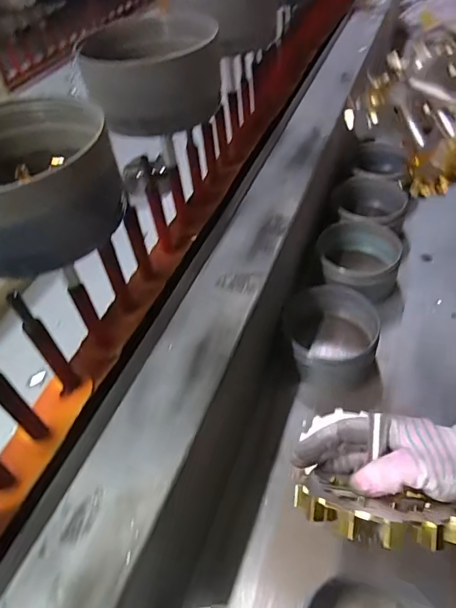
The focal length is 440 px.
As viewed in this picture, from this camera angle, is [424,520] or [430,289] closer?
[424,520]

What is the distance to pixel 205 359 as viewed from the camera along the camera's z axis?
1.515 feet

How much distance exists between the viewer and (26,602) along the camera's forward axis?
1.078 ft

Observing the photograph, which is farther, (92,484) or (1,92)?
(1,92)

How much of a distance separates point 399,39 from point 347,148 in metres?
1.108

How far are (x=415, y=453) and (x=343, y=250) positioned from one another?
0.532 meters

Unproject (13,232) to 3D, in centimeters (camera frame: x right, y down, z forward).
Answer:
(-13.2, -4.4, 27.0)

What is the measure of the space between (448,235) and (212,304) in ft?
1.904

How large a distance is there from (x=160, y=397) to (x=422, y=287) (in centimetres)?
52.1

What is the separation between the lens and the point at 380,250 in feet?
2.680

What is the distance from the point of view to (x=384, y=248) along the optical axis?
2.665 ft

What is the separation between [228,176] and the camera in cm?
66.4

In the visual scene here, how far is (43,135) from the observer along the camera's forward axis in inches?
13.91

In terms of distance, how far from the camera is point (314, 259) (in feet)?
2.378

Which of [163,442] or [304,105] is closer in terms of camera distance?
[163,442]

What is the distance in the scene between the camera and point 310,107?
88.3 cm

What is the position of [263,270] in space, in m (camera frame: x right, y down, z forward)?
(0.044, -0.042, 0.561)

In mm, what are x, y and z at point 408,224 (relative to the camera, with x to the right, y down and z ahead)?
(355, -157, 878)

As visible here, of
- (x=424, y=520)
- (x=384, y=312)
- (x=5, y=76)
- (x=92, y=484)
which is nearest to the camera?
(x=424, y=520)

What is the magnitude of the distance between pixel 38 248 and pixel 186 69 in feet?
0.718

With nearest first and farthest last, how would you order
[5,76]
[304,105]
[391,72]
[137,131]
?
1. [137,131]
2. [391,72]
3. [304,105]
4. [5,76]

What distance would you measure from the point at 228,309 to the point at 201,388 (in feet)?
0.376

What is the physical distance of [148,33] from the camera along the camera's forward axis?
0.464 metres
